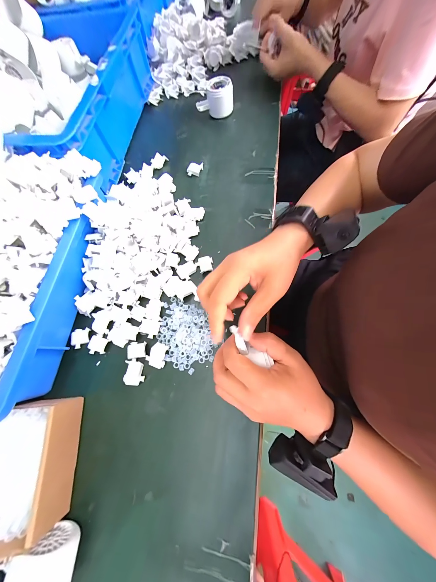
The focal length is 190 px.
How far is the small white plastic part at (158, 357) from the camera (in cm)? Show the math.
Opposite edges: (161, 343), (153, 367)
True size ≈ 3.8 cm
Size in the image = sqrt((161 - 153)^2 + (367 - 343)^2) = 25 px
Depth = focal length * true size / size in the image = 190 * 3.8 / 25 = 28.9 cm
